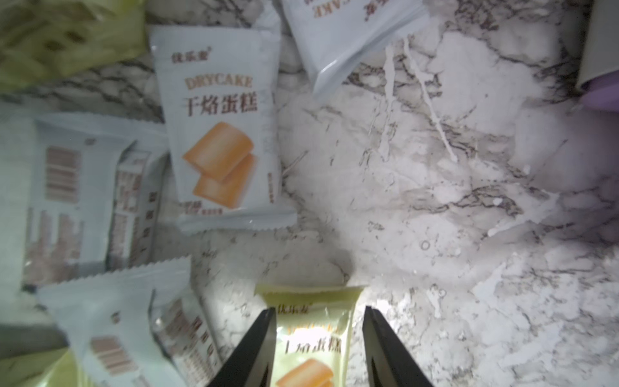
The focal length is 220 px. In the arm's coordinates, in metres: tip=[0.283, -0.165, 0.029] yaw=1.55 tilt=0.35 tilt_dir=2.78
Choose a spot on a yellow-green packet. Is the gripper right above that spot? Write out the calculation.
Yellow-green packet: pixel (311, 342)
Where the gripper would land: (314, 309)
Gap right in the picture ≈ -0.002 m
Gap up in the picture ≈ -0.016 m
Picture right, in the arm's axes = (cos(yaw), sin(yaw)) = (cos(1.55), sin(1.55)) = (0.021, 1.000)
Picture up, in the arm's axes = (-sin(yaw), cos(yaw)) = (-1.000, 0.021)
Move = gap right × picture right + gap up × picture up = -0.002 × (0.021, 1.000) + (-0.016) × (-1.000, 0.021) = (0.016, -0.002) m
New position = tip + move = (0.283, -0.165) + (0.016, -0.002) = (0.299, -0.167) m
Length of the move = √(0.016² + (-0.002)²) = 0.016 m
Lined up (within 0.02 m)? 0.016 < 0.02, so yes
